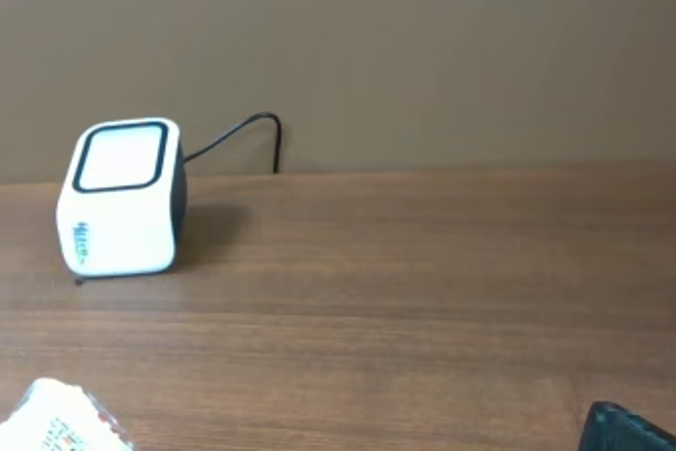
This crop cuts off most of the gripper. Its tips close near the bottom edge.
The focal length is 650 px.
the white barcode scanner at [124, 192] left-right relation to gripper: left
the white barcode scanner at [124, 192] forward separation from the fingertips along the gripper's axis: 375 mm
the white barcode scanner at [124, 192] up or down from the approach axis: down
